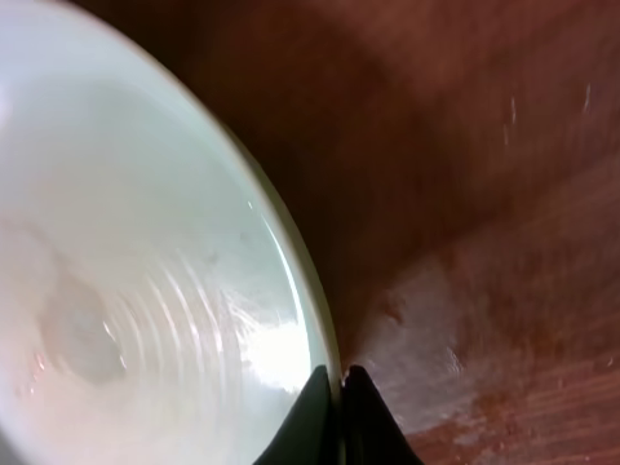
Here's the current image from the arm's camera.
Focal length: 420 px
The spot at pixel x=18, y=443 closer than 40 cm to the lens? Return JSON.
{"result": true}
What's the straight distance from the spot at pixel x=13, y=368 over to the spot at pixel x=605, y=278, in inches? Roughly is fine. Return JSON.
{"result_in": 7}
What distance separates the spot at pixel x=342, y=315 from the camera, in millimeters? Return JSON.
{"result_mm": 122}
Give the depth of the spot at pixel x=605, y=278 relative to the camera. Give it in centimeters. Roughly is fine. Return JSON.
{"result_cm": 9}
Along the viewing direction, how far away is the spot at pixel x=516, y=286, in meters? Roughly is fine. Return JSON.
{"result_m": 0.10}
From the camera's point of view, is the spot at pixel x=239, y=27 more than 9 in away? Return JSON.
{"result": false}
